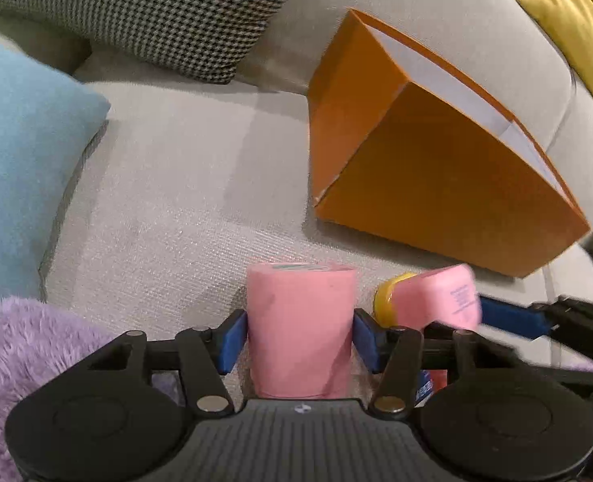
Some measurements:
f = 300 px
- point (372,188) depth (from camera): 7.5 in.
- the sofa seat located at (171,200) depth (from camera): 7.5 in.
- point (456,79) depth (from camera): 11.3 in.
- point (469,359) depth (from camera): 2.8 in.
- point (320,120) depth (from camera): 9.7 in.
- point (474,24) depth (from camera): 9.9 in.
